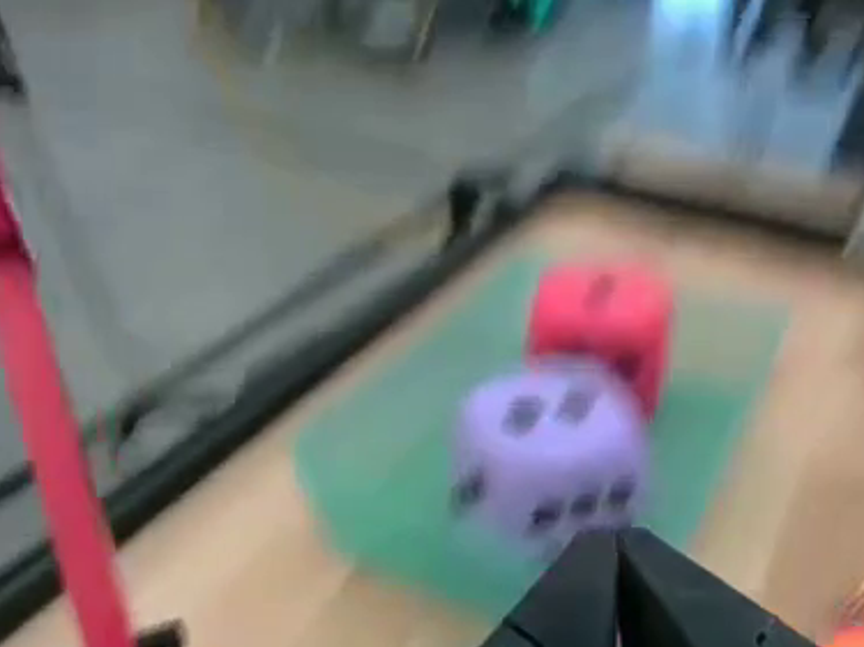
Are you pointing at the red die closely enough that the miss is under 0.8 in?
no
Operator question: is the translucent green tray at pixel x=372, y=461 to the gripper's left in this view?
yes
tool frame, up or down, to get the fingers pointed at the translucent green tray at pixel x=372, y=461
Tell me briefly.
Shift down.
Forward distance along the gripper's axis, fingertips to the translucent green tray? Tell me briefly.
Roughly 12.0 in ahead of the tips.
